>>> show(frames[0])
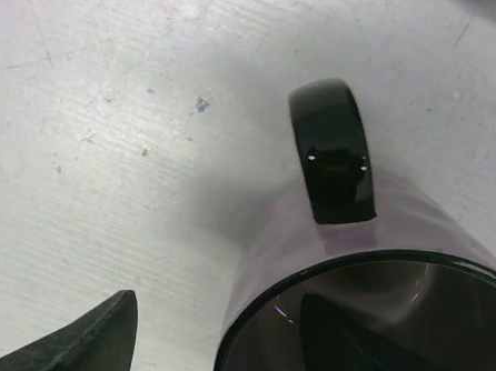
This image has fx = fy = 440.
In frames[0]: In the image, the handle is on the right.
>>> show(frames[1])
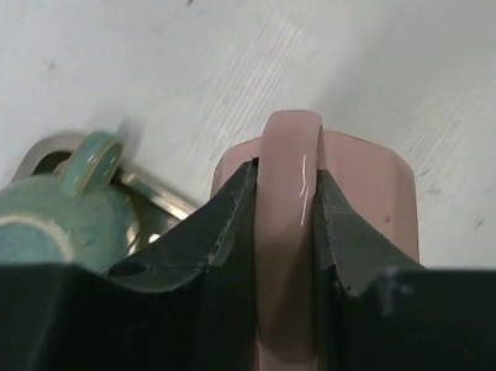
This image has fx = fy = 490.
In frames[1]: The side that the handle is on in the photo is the left.
